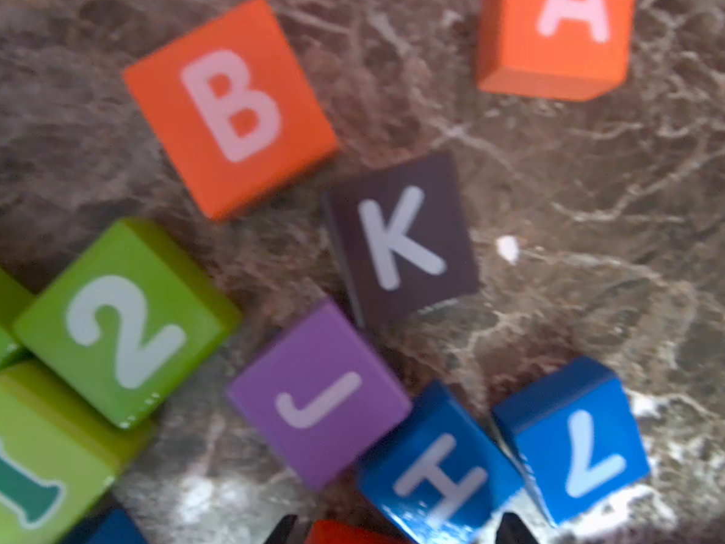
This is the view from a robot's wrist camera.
In the photo, is the orange cube at x=222, y=91 right or left of the blue block at x=437, y=475?
A) left
B) right
A
In the displayed image, does the orange cube at x=222, y=91 lie down or up relative to the blue block at x=437, y=475?
A) down
B) up
B
Assess: is the orange cube at x=222, y=91 too wide for a finger spread of 40 mm?
A) Yes
B) No
B
